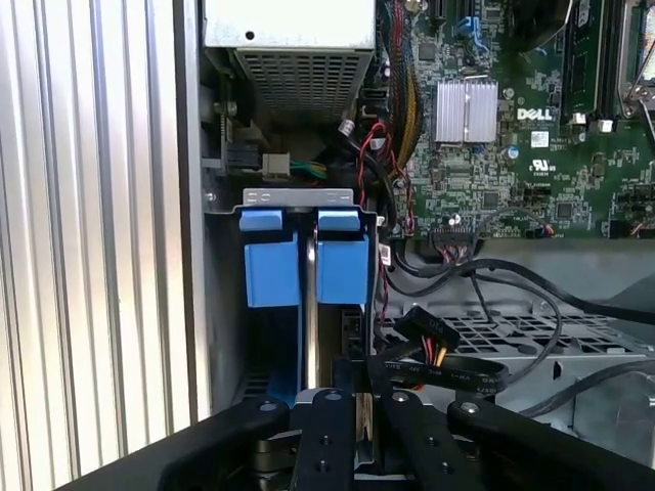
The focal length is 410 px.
(1) So how far away from us is the spot at (215, 263) in this picture?
[A] 4.4 cm
[B] 32.8 cm
[C] 16.9 cm
[D] 8.7 cm
Solution: [C] 16.9 cm
(2) Please compute the straight-line distance between the spot at (440, 155) and the spot at (12, 171).
[A] 21.7 cm
[B] 32.6 cm
Solution: [B] 32.6 cm
(3) So how far away from us is the spot at (353, 61) in this picture?
[A] 8.0 cm
[B] 15.9 cm
[C] 31.4 cm
Solution: [B] 15.9 cm
(4) How far away does the spot at (12, 171) sit from the point where this was shot?
[A] 30.9 cm
[B] 14.7 cm
[C] 64.7 cm
Solution: [A] 30.9 cm
(5) Guess how far the spot at (431, 374) is from the lens.
[A] 16.3 cm
[B] 3.7 cm
[C] 7.7 cm
Solution: [A] 16.3 cm
(6) What's the straight distance from the spot at (215, 263) over to the spot at (268, 38)?
[A] 15.8 cm
[B] 8.9 cm
Solution: [B] 8.9 cm
